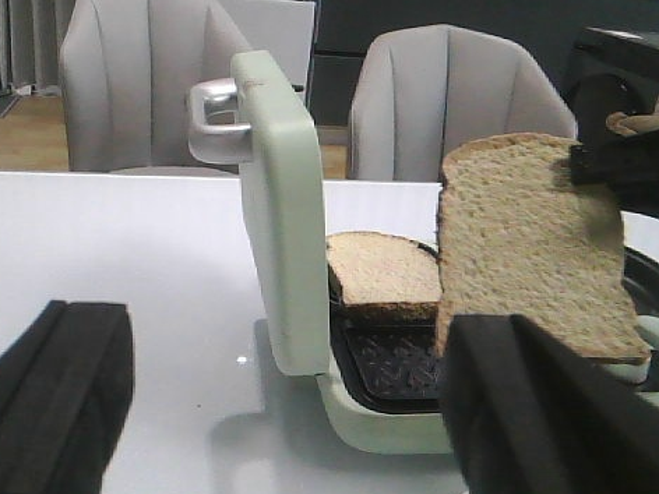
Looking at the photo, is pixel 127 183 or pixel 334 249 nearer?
pixel 334 249

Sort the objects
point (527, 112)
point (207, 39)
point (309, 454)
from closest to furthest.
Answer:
point (309, 454) → point (527, 112) → point (207, 39)

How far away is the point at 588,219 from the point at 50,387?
1.201ft

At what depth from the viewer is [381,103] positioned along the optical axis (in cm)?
138.2

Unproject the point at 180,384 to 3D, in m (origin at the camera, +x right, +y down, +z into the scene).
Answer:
(-0.115, 0.105, 0.533)

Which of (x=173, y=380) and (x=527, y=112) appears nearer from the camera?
(x=173, y=380)

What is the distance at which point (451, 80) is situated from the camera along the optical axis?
146.5 cm

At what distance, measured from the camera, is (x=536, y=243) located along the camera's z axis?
1.316ft

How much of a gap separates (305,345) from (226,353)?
0.618 feet

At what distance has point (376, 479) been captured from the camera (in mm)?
473

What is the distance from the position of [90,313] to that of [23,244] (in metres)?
0.66

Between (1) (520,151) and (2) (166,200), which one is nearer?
(1) (520,151)

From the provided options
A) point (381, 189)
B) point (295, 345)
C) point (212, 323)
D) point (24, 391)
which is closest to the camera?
point (24, 391)

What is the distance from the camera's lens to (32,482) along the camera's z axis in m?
0.07

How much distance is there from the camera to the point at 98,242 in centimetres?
72.4

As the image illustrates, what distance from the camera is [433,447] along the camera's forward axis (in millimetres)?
460

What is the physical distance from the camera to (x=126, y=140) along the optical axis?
1.68 meters

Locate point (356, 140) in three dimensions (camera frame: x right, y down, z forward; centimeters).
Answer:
(5.4, -21.1, 134.6)

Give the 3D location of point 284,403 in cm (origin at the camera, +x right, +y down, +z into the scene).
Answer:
(-3.5, 11.8, 52.7)

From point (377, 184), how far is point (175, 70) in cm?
91.4

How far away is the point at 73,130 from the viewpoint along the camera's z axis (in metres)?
1.55

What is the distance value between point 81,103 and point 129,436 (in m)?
1.22
